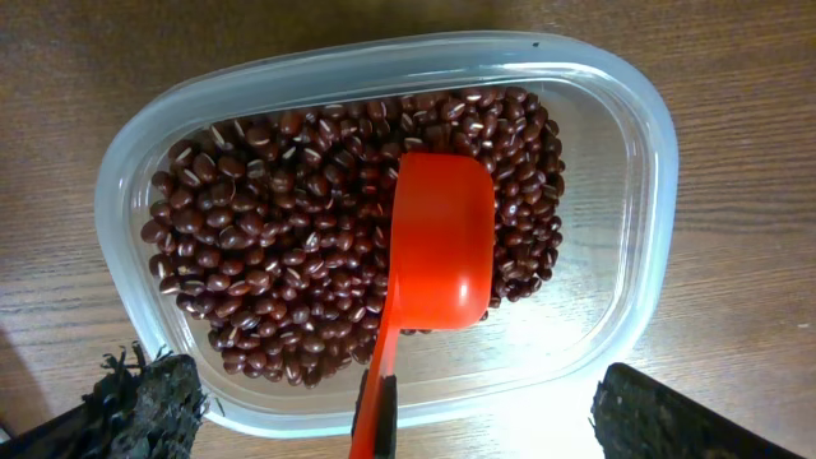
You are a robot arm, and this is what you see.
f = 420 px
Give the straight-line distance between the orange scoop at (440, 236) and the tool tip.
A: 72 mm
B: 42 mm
B: 42 mm
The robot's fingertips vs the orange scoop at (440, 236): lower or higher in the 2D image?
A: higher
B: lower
B: lower
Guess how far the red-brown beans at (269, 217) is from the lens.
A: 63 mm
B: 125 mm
B: 125 mm
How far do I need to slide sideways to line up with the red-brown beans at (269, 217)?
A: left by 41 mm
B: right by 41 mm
A: left by 41 mm
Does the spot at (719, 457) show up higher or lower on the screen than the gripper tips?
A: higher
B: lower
B: lower
